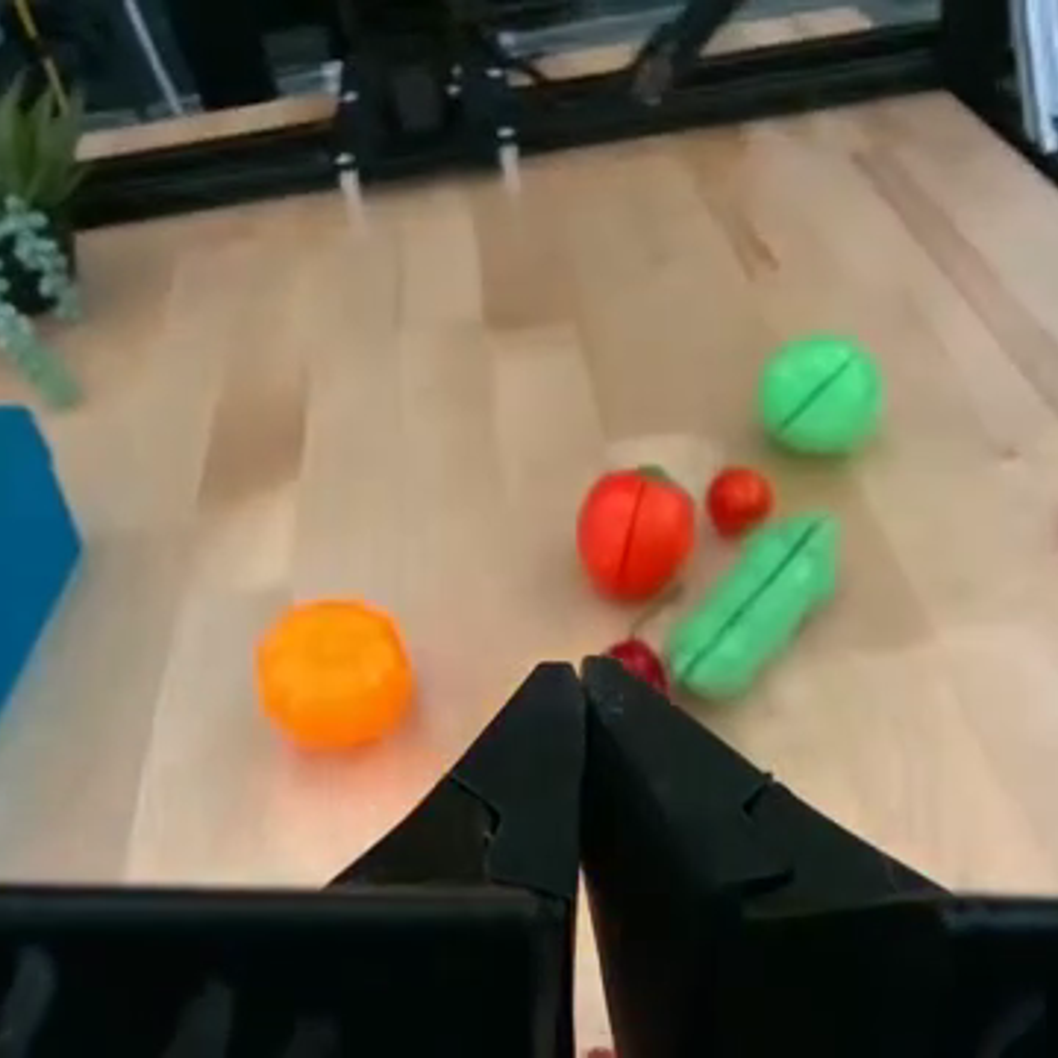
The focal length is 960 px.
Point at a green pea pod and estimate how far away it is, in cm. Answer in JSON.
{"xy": [739, 627], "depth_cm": 30.8}
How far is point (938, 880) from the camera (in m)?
0.272
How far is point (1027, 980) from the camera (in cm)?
3.5
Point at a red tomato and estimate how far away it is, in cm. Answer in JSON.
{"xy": [636, 530], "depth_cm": 33.8}
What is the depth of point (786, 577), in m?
0.322
